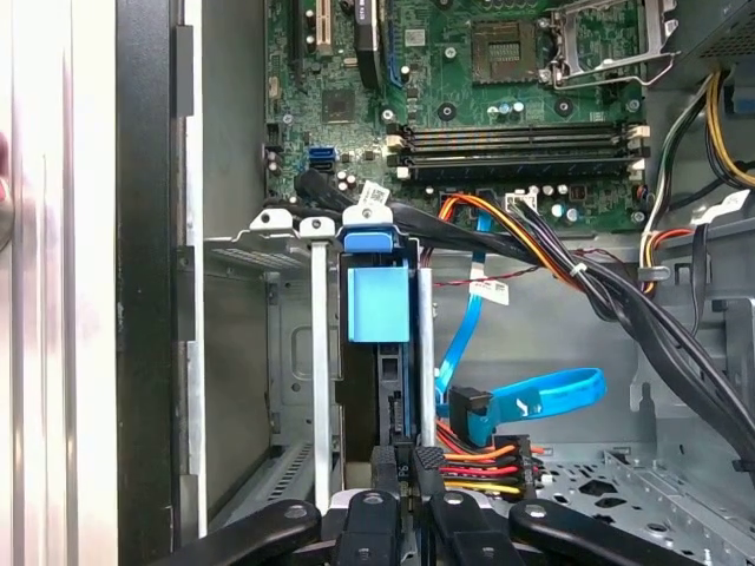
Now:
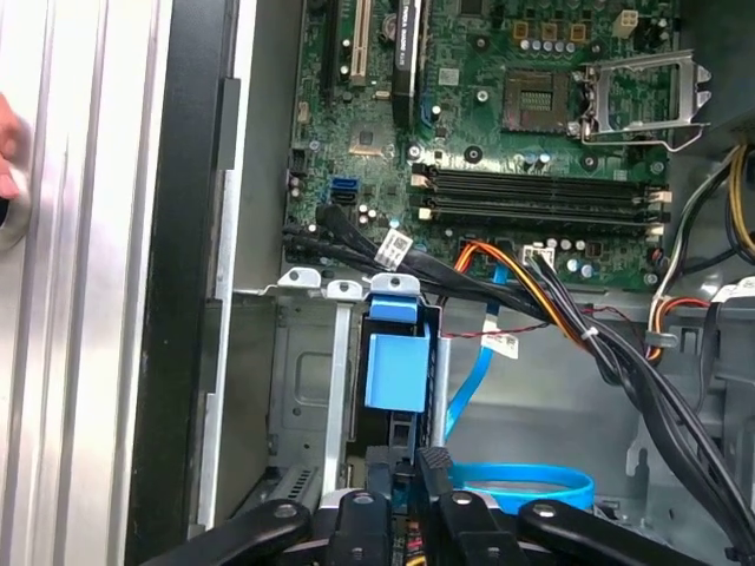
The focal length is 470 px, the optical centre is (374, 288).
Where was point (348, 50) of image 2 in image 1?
[312, 20]
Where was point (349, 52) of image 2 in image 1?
[313, 22]
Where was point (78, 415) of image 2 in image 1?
[79, 414]
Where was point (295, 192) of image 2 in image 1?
[273, 166]
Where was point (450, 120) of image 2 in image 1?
[420, 80]
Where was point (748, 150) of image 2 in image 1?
[722, 77]
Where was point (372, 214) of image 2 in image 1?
[351, 179]
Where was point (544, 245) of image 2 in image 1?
[526, 192]
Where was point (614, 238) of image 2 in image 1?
[596, 180]
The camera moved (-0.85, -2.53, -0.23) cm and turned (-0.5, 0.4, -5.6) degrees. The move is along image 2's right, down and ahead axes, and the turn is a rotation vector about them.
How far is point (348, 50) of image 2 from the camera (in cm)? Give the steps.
Same point in image 1: (312, 20)
Lens distortion: small
Corrected for the turn = (312, 20) rotated by (0.5, -0.4, 5.6) degrees = (335, 9)
Shift in y = 9 − 50 = -41 px
Pixels from centre = 9 − 288 = -279 px
Depth = (focal length × move down − pixels from centre × move ahead) ÷ shift = (470 × (-2.53) − (-279) × (-0.23)) ÷ (-41) = (-1189.1 − 64.17) ÷ (-41) = -1253.27 ÷ (-41) = 30.6 cm
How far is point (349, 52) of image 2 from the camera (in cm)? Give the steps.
Same point in image 1: (313, 22)
Lens distortion: small
Corrected for the turn = (313, 22) rotated by (0.5, -0.4, 5.6) degrees = (336, 11)
Shift in y = 11 − 52 = -41 px
Pixels from centre = 11 − 288 = -277 px
Depth = (focal length × move down − pixels from centre × move ahead) ÷ shift = (470 × (-2.53) − (-277) × (-0.23)) ÷ (-41) = (-1189.1 − 63.71) ÷ (-41) = -1252.81 ÷ (-41) = 30.6 cm
